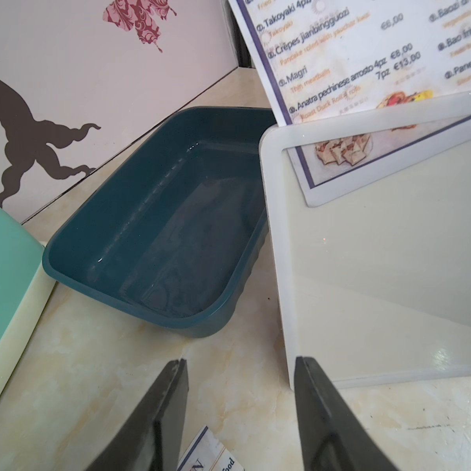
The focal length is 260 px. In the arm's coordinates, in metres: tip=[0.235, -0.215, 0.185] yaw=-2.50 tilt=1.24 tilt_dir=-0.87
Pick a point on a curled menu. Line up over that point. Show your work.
Curled menu: at (343, 56)
Where the gripper would land: (277, 443)
Error right in the picture ≈ 0.061 m
Error up in the picture ≈ 0.105 m
Picture right, in the arm's axes = (cos(yaw), sin(yaw)) = (cos(-2.50), sin(-2.50)) = (-0.801, -0.598)
Picture up, in the arm's axes = (-sin(yaw), cos(yaw)) = (0.598, -0.801)
Move = error right * picture right + error up * picture up = 0.061 * (-0.801, -0.598) + 0.105 * (0.598, -0.801) = (0.014, -0.121) m
Target = tip + move = (0.235, -0.215) + (0.014, -0.121) = (0.249, -0.336) m
Distance to move = sqrt(0.014^2 + (-0.121)^2) = 0.122 m
Lined up before moving (within 0.02 m)? 0.122 >= 0.02, so no
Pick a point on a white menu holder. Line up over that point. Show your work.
White menu holder: at (408, 265)
Where the gripper would land: (277, 443)
Error right in the picture ≈ 0.097 m
Error up in the picture ≈ 0.063 m
Picture right, in the arm's axes = (cos(yaw), sin(yaw)) = (cos(-2.50), sin(-2.50)) = (-0.801, -0.598)
Picture up, in the arm's axes = (-sin(yaw), cos(yaw)) = (0.598, -0.801)
Move = error right * picture right + error up * picture up = 0.097 * (-0.801, -0.598) + 0.063 * (0.598, -0.801) = (-0.040, -0.108) m
Target = tip + move = (0.235, -0.215) + (-0.040, -0.108) = (0.195, -0.323) m
Distance to move = sqrt((-0.040)^2 + (-0.108)^2) = 0.115 m
Lined up before moving (within 0.02 m)? 0.115 >= 0.02, so no
